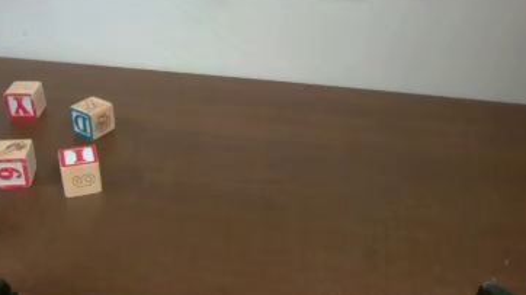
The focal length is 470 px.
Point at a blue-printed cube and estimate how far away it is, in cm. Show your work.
Position in the image: (92, 112)
Edges: (70, 119), (114, 119)
Span in the image = 114 - 70 = 44 px
Real span ≈ 4.2 cm
Depth = focal length × real span / span in the image = 470 × 4.2 / 44 = 44.9 cm
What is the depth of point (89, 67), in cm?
64.3
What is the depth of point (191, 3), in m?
0.605
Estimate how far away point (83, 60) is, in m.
0.655
